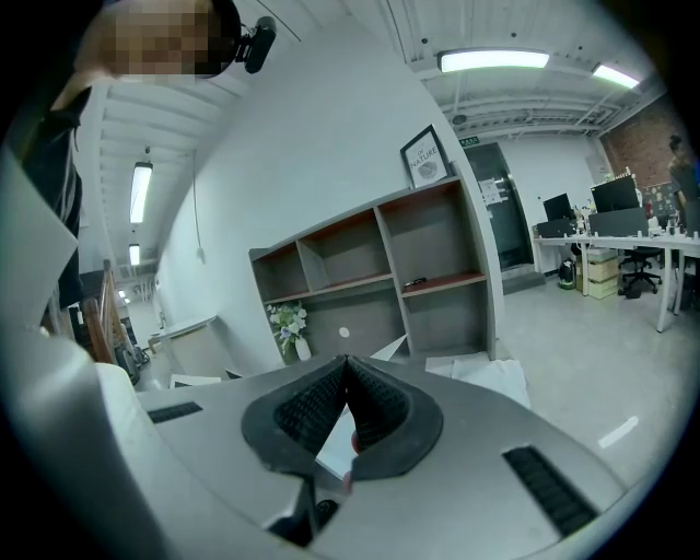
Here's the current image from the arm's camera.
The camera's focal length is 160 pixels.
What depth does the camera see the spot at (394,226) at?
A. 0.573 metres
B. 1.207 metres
A.
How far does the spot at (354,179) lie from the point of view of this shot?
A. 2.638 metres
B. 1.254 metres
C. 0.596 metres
C.
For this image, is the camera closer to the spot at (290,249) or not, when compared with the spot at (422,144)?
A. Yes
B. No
B.
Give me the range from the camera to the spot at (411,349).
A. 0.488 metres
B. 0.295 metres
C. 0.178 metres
A.
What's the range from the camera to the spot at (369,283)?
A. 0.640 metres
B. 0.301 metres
A.
